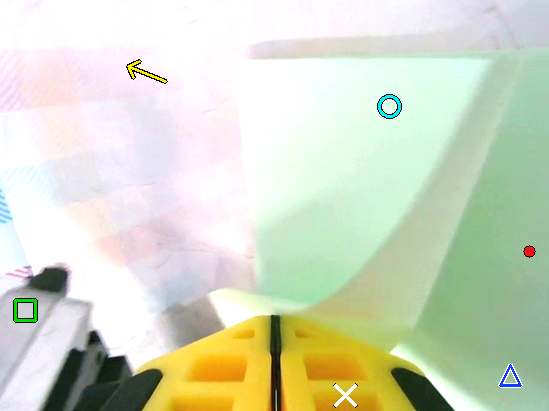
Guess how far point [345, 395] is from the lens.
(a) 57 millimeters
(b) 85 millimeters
a
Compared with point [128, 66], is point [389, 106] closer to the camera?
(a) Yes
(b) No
a
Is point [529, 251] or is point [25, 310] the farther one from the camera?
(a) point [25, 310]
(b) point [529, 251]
a
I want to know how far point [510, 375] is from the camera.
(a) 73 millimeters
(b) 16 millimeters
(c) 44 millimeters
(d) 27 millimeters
a
